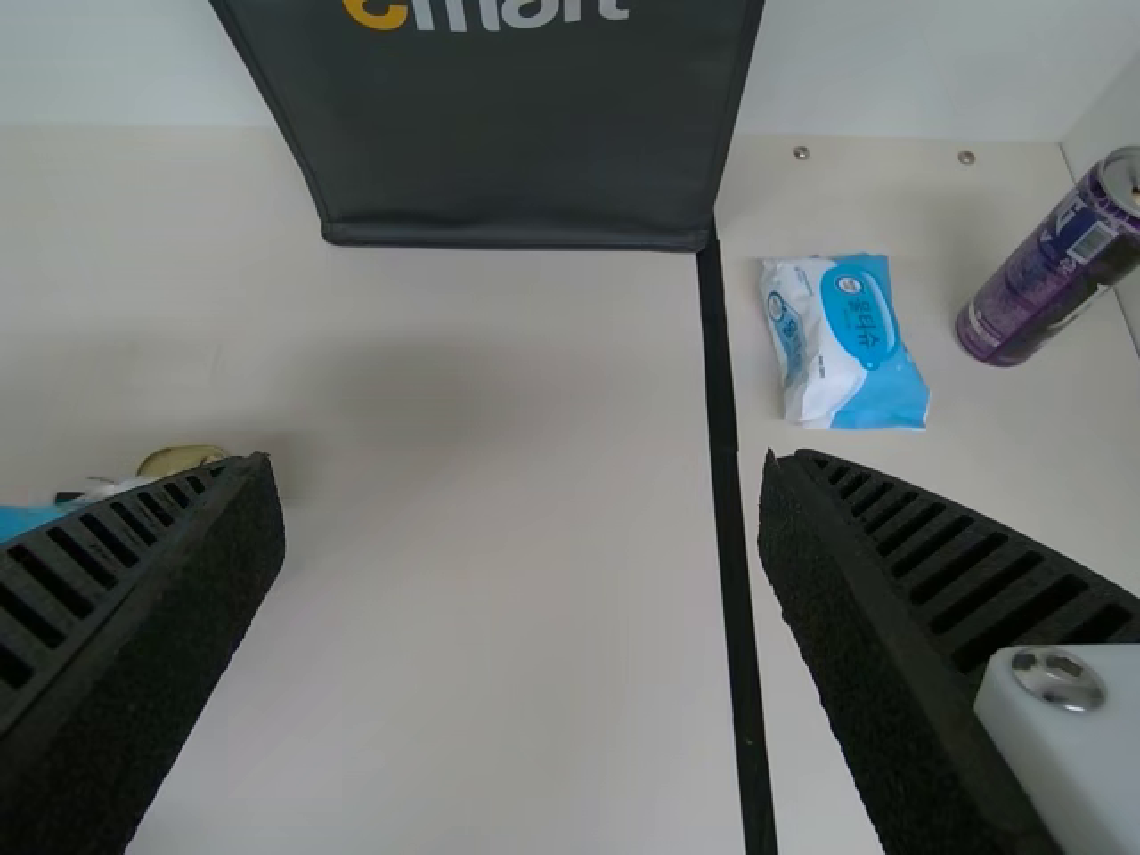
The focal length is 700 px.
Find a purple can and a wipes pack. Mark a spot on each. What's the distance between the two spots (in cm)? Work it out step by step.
Purple can: pixel (1082, 250), depth ≈ 39.7 cm
Wipes pack: pixel (852, 378), depth ≈ 43.7 cm
Gap in the image plane ≈ 13.7 cm
Depth gap = 43.7 − 39.7 = 4.0 cm
Total distance = √(gap in the image plane² + depth gap²) = √(13.7² + 4.0²) = 14.3 cm
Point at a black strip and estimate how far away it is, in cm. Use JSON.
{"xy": [757, 811], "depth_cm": 38.1}
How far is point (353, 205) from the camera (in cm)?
51.4
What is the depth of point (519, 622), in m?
0.422
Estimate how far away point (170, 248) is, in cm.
53.7
